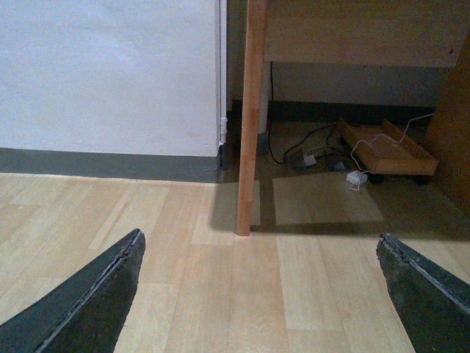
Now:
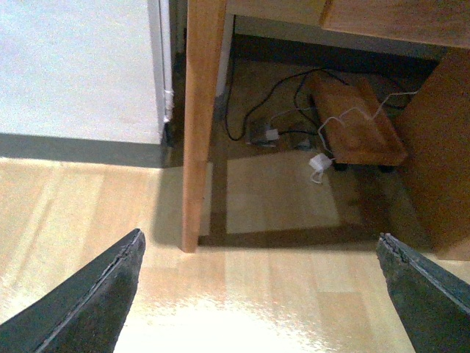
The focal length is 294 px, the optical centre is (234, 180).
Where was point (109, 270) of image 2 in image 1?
on the gripper
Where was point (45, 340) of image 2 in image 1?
on the gripper
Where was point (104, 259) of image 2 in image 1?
on the gripper
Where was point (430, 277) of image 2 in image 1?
on the gripper
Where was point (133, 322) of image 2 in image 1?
out of view
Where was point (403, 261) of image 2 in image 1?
on the gripper
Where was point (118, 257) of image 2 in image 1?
on the gripper
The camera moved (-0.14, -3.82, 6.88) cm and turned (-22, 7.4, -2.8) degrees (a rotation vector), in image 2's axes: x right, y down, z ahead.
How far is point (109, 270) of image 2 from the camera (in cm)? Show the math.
In image 1: it moves with the camera, so can't triangulate
Depth ≈ 7.7 cm
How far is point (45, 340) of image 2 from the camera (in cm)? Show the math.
In image 1: it moves with the camera, so can't triangulate
Depth ≈ 5.7 cm
